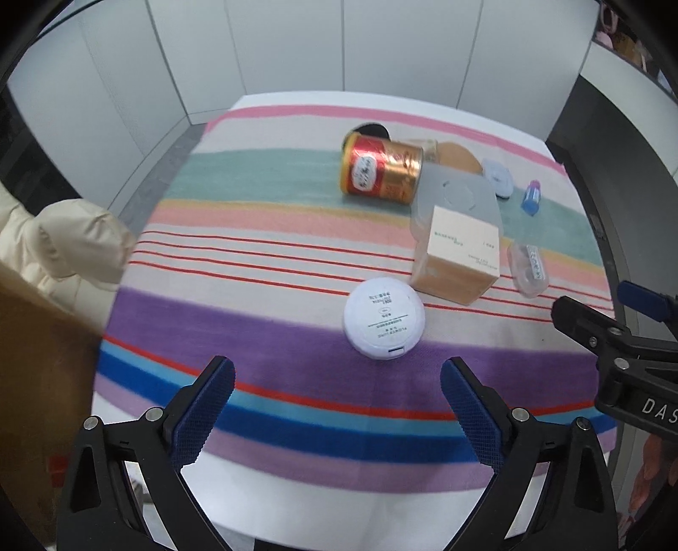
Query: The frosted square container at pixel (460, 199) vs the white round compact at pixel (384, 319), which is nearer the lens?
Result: the white round compact
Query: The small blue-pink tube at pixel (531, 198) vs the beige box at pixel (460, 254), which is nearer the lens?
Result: the beige box
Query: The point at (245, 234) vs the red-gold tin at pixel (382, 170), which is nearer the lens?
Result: the red-gold tin at pixel (382, 170)
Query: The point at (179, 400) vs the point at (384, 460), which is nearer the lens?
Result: the point at (179, 400)
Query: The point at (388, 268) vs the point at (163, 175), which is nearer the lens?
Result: the point at (388, 268)
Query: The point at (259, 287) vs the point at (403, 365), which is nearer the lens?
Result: the point at (403, 365)
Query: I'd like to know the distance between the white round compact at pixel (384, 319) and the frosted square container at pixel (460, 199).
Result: 125mm
